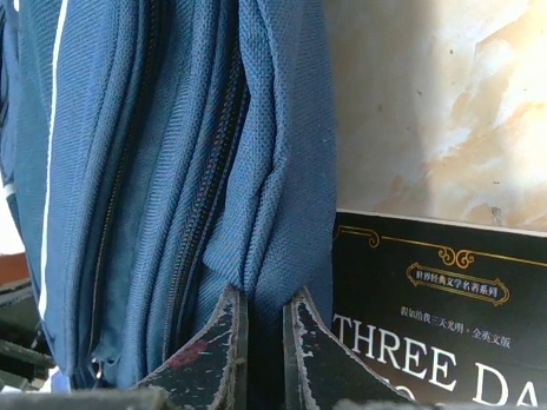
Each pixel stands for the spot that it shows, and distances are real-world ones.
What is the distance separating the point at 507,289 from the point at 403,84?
0.09 metres

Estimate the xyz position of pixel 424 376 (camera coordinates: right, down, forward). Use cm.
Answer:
(5.4, 6.1, 17.8)

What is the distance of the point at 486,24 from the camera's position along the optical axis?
16.6 cm

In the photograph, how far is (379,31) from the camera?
202 mm

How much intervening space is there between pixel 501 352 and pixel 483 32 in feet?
0.34

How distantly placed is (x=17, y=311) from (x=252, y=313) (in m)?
0.34

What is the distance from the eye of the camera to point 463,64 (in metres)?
0.17

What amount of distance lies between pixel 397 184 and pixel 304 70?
0.243 ft

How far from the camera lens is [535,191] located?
15.4cm

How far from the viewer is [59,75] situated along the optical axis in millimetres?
161

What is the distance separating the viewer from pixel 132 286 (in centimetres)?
15.7

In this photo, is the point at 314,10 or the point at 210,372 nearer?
the point at 210,372

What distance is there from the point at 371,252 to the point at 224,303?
0.318 ft

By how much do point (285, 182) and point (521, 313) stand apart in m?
0.08

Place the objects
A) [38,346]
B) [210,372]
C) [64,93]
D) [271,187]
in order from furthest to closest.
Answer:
[38,346] → [64,93] → [271,187] → [210,372]

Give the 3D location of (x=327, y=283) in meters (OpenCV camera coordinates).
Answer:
(0.017, 0.024, 0.157)

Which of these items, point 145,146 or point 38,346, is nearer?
point 145,146

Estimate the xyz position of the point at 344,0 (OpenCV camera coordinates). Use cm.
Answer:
(3.0, -8.6, 21.7)

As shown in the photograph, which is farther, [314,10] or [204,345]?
[314,10]

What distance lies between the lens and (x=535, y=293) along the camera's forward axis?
0.14 m

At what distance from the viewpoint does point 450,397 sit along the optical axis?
0.17 metres

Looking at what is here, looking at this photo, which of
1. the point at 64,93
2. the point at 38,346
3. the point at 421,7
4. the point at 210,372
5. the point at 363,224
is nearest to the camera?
the point at 210,372

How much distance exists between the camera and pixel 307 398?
70 millimetres
